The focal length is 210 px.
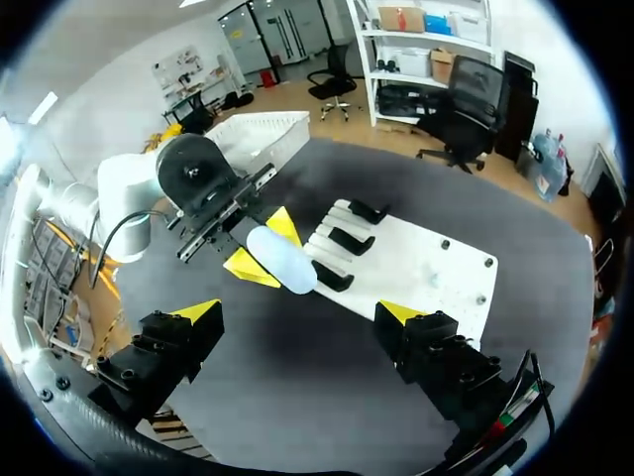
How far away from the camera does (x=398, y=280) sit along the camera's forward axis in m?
0.26

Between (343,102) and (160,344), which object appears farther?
(343,102)

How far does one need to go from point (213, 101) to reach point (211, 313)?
5180 mm

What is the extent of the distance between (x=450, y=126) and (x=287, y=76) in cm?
402.2

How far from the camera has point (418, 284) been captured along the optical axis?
24.5 cm

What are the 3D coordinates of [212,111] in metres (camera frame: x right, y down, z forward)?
(-1.933, -2.494, 3.555)

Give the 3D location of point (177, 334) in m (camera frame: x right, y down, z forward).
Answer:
(-0.048, 0.039, 0.061)

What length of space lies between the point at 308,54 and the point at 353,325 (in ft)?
14.91

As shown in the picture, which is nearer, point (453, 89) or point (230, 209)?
point (230, 209)

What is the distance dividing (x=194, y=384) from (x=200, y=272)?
0.700 feet

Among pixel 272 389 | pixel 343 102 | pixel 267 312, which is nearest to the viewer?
pixel 272 389

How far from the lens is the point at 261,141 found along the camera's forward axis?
0.61 meters

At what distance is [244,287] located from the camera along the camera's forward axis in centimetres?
32.3

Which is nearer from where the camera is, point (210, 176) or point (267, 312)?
point (210, 176)

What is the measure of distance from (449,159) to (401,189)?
4.376ft

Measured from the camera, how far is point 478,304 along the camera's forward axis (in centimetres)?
19.6

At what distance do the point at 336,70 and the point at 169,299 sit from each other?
2.41 metres

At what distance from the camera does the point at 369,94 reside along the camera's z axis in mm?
1612

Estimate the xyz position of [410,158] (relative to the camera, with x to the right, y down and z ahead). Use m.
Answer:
(0.229, -0.159, 0.397)

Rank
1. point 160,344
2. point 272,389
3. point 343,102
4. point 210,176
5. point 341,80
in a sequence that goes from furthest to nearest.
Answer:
point 343,102 → point 341,80 → point 272,389 → point 210,176 → point 160,344

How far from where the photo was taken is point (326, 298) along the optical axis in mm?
278

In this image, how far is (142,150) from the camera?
3.01m

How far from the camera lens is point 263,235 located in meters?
0.13
